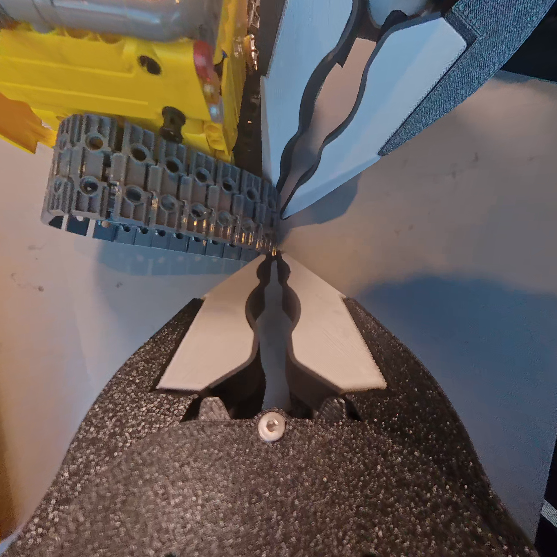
Point (419,119) — depth (m)?
Answer:
0.094
Camera-to-point (280,365) range (m)?
Answer:
0.159
Can you tell if point (280,222) is more than 0.07 metres away from the camera?
Answer:
Yep
Looking at this photo, is point (545,3) or point (550,27) farther from where the picture was taken?
Answer:
point (550,27)
I want to know how far point (286,248) is from the camera. Answer in m.
Answer:
0.166
Along the viewing direction, how far away is point (252,284) (m)?
Answer:
0.105
Point (252,284) from point (280,222), distance (m)?
Answer:
0.077
